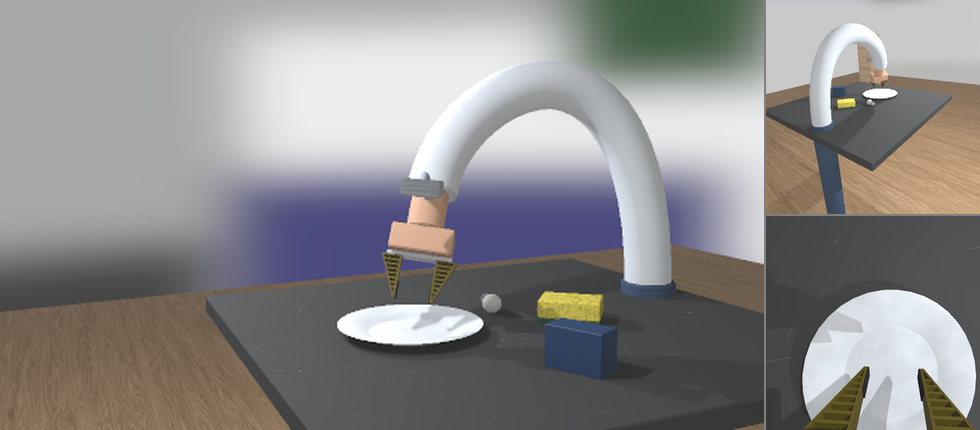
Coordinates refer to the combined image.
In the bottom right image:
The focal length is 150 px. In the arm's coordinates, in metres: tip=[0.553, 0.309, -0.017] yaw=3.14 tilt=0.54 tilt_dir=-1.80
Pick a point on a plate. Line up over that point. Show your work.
Plate: pixel (892, 357)
Where the gripper would land: (889, 363)
Gap right in the picture ≈ 0.004 m
Gap up in the picture ≈ 0.007 m
Picture right, in the arm's axes = (cos(yaw), sin(yaw)) = (cos(3.14), sin(3.14)) = (-1.000, 0.002)
Picture up, in the arm's axes = (-sin(yaw), cos(yaw)) = (-0.002, -1.000)
Move = gap right · picture right + gap up · picture up = 0.004 · (-1.000, 0.002) + 0.007 · (-0.002, -1.000) = (-0.004, -0.007) m
Target = tip + move = (0.553, 0.309) + (-0.004, -0.007) = (0.549, 0.302) m
Length of the move = √((-0.004)² + (-0.007)²) = 0.008 m
Lined up to begin with (within 0.02 m)? 0.008 < 0.02, so yes
